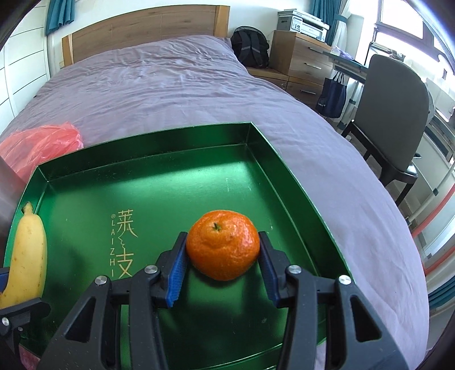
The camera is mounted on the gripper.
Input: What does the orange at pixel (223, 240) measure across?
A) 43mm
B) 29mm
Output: A) 43mm
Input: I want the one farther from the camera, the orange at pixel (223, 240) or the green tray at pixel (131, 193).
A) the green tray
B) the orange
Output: A) the green tray
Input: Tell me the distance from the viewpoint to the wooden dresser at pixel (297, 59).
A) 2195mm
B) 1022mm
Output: B) 1022mm
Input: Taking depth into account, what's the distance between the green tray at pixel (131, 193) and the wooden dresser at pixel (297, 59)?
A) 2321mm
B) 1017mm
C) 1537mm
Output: C) 1537mm
